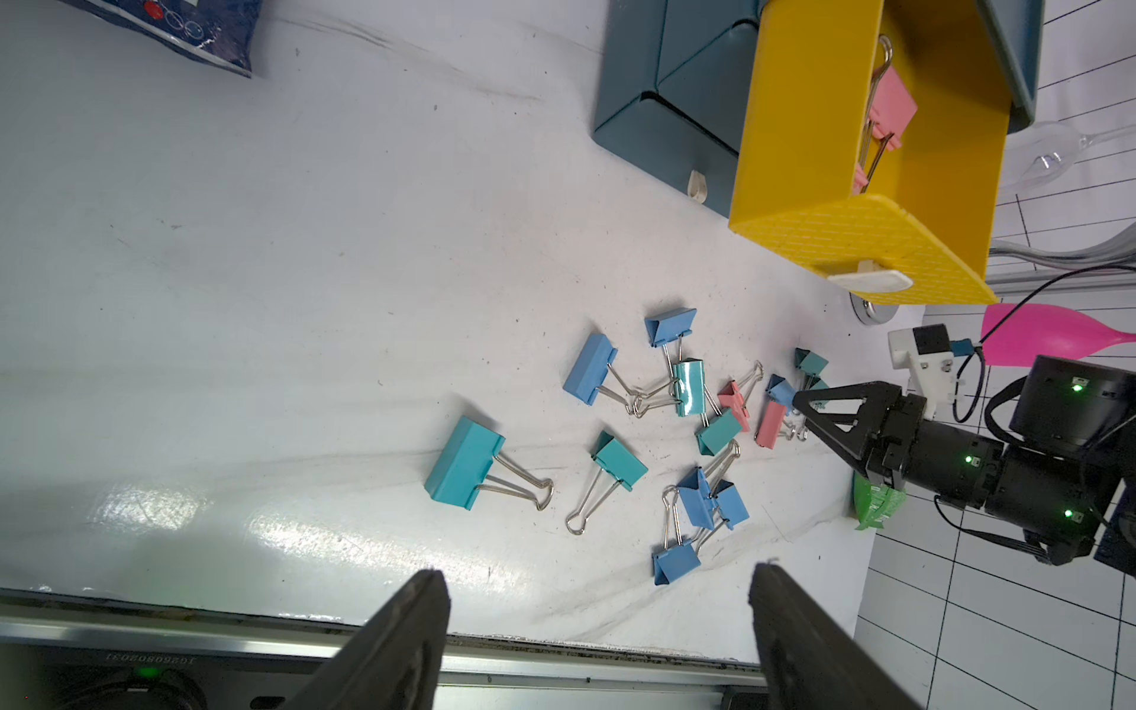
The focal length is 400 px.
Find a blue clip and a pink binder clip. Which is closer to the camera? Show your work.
Blue clip: pixel (668, 326), depth ≈ 37.3 cm
Pink binder clip: pixel (731, 400), depth ≈ 43.3 cm
Comparison: 37.3 < 43.3
Closer: blue clip
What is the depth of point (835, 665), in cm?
6.2
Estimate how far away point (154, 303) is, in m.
0.193
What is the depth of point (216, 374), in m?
0.207
